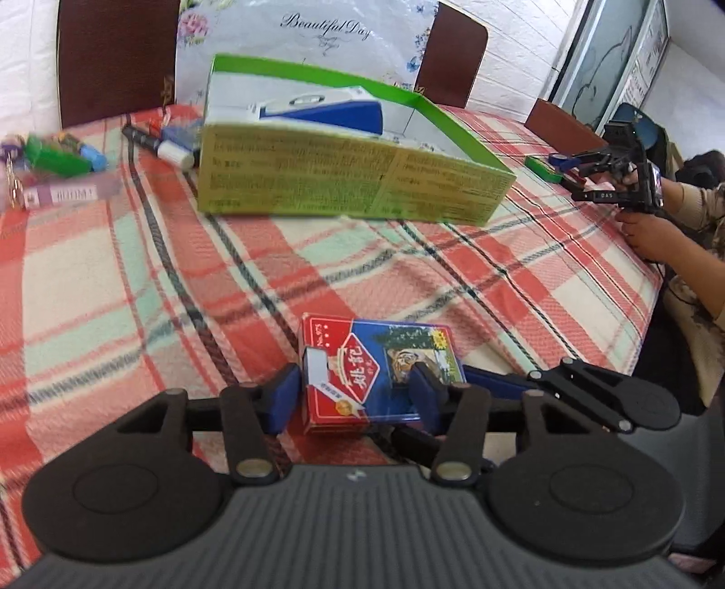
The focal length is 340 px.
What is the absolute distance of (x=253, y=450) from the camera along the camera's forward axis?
2.61 inches

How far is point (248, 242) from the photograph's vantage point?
217mm

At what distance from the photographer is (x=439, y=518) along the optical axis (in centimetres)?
4.7

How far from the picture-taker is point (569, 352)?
23.2 centimetres

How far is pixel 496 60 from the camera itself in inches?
27.57

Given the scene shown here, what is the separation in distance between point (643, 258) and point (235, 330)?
2.126 ft

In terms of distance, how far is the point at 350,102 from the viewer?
10.03 inches

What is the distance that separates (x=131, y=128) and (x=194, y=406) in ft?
1.110

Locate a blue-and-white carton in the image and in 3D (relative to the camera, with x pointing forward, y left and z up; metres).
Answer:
[326, 109], at (0.251, 0.023, 0.151)

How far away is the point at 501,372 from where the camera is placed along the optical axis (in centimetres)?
19.9

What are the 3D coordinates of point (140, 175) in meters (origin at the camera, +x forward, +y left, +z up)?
(0.239, 0.184, 0.101)

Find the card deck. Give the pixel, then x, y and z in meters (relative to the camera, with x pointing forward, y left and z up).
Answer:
(381,366), at (0.154, -0.013, -0.034)

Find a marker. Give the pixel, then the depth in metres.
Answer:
(158, 146), 0.259 metres

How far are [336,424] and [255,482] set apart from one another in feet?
0.252

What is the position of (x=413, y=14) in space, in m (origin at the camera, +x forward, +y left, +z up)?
(0.470, -0.111, 0.519)

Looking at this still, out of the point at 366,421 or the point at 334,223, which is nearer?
the point at 366,421

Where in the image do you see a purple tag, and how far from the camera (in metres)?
(69, 194), 0.204 metres

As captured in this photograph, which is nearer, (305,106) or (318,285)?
(318,285)

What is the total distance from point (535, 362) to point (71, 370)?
0.287 metres

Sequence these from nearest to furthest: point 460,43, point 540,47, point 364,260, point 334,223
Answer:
point 364,260 < point 334,223 < point 460,43 < point 540,47

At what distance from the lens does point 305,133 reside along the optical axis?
0.632 ft
